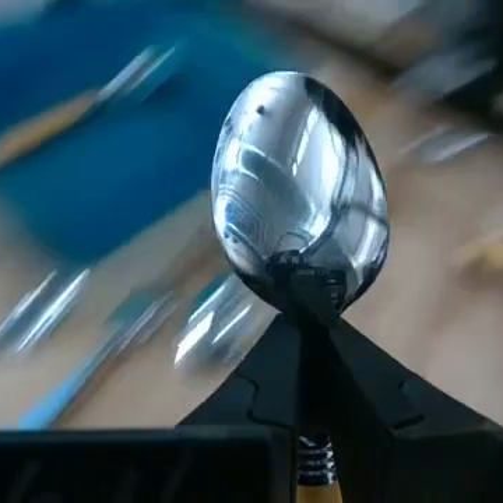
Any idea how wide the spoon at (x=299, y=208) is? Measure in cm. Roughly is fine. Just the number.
4

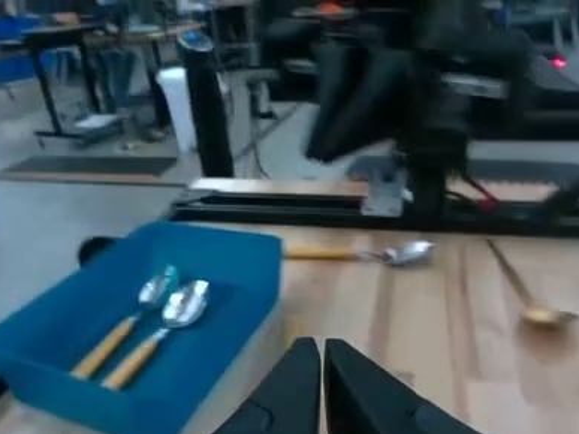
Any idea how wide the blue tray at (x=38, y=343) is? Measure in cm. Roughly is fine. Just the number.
27

